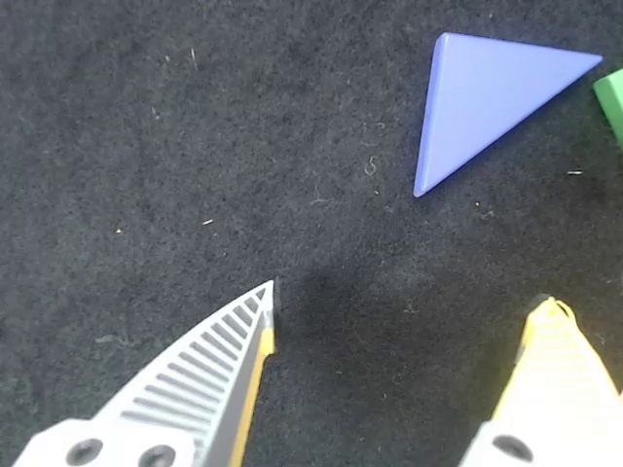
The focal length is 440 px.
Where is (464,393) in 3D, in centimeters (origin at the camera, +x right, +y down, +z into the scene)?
(5.2, 5.2, 14.0)

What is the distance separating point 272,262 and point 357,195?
1.34 inches

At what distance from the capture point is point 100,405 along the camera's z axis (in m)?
0.140

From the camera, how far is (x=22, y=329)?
13.9cm

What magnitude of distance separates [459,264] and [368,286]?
0.029 meters

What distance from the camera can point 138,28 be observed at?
0.136m

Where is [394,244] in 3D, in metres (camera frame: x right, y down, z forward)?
(0.029, 0.005, 0.139)

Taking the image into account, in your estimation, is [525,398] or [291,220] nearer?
[525,398]

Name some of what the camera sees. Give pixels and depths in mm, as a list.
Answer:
- purple triangle (482, 108): 129 mm

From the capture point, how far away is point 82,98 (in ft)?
0.449

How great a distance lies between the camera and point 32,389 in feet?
0.459

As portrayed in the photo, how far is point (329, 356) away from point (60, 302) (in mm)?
86

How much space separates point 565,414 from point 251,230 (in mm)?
92

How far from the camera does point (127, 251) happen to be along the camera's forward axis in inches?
5.46

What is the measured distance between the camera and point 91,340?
0.458ft

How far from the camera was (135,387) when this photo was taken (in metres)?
0.089

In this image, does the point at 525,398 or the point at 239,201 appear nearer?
the point at 525,398
